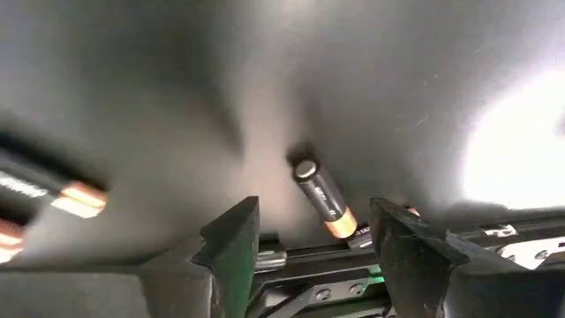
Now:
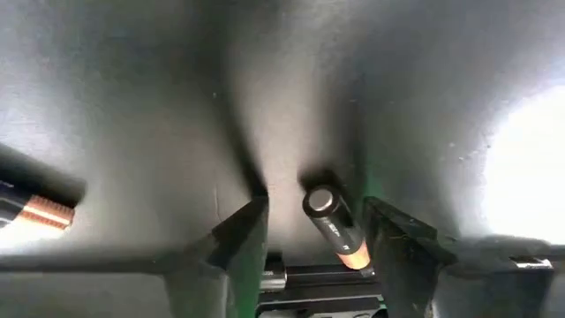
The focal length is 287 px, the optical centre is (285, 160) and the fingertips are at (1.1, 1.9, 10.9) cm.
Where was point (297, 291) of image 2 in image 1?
[297, 267]
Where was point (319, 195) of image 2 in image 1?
[304, 165]
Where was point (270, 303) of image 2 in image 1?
[274, 281]
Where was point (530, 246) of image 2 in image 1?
[493, 211]
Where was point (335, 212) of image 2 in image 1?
[318, 177]
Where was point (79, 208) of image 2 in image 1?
[109, 193]
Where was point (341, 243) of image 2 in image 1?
[326, 207]
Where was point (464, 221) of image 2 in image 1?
[435, 186]
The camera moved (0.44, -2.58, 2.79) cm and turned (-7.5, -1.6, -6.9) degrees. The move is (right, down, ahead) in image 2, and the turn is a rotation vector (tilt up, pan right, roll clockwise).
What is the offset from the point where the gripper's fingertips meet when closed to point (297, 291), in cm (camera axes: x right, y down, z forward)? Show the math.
Match in image 1: (297, 267)
Lens distortion: small
Without the rotation = (297, 267) rotated by (7.5, 1.6, 6.9) degrees = (294, 227)
Shift in y = 227 − 291 = -64 px
Pixels from centre = 227 − 160 = 67 px
Depth = (focal length × move down − pixels from centre × move ahead) / shift = (287 × (-2.58) − 67 × 2.79) / (-64) = (-740.46 − 186.93) / (-64) = -927.39 / (-64) = 14.5 cm
Right of the camera = (x − centre x) × depth / focal length = (297 − 285) × 14.5 / 287 = 0.6 cm
Down from the camera = (y − centre y) × depth / focal length = (291 − 160) × 14.5 / 287 = 6.6 cm
From the fingertips = (right, down, depth) − fingertips = (0.6, 6.6, 14.5) − (1.1, 1.9, 10.9) = (-0.5, 4.7, 3.6) cm
Between the fingers? no
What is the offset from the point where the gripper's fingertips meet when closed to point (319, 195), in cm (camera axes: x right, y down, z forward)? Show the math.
Match in image 1: (304, 165)
Lens distortion: small
Without the rotation = (304, 165) rotated by (7.5, 1.6, 6.9) degrees = (314, 130)
Shift in y = 130 − 195 = -65 px
Pixels from centre = 130 − 160 = -30 px
Depth = (focal length × move down − pixels from centre × move ahead) / shift = (287 × (-2.58) − (-30) × 2.79) / (-65) = (-740.46 − (-83.7)) / (-65) = -656.76 / (-65) = 10.1 cm
Right of the camera = (x − centre x) × depth / focal length = (319 − 285) × 10.1 / 287 = 1.2 cm
Down from the camera = (y − centre y) × depth / focal length = (195 − 160) × 10.1 / 287 = 1.2 cm
From the fingertips = (right, down, depth) − fingertips = (1.2, 1.2, 10.1) − (1.1, 1.9, 10.9) = (0.1, -0.7, -0.8) cm
Between the fingers? yes
